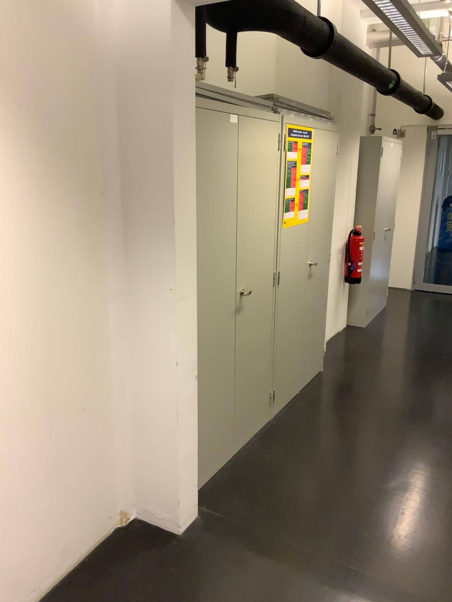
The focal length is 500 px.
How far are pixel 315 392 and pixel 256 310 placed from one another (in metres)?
1.10

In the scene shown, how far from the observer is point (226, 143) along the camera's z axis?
2.40m

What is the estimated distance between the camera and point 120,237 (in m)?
2.07

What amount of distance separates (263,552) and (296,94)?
9.76 feet

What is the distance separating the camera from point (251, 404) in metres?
3.05

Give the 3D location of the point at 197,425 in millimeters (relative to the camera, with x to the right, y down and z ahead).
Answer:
(-135, 650, 2480)

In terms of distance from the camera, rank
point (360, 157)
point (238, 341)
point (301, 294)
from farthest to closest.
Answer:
point (360, 157)
point (301, 294)
point (238, 341)

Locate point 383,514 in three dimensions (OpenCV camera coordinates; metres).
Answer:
(0.76, 1.05, 2.39)

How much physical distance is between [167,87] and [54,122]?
1.38 ft

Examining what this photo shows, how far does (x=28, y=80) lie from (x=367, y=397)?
9.77ft

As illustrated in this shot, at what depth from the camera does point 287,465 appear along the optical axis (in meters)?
2.78

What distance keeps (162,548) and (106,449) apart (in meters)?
0.49

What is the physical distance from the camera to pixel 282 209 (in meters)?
3.02

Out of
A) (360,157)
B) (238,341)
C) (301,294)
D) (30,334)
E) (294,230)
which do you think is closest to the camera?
(30,334)

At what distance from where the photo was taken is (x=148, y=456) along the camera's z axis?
2227 mm

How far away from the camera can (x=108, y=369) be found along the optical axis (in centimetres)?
216

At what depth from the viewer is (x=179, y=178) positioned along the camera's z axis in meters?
1.97

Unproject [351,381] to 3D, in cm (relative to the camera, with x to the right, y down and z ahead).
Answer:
(98, 67, 390)

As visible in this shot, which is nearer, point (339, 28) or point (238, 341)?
point (238, 341)

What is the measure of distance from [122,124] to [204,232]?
2.11 ft

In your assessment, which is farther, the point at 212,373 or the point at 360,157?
the point at 360,157

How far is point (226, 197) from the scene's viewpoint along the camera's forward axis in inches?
96.9

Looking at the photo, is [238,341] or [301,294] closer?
[238,341]
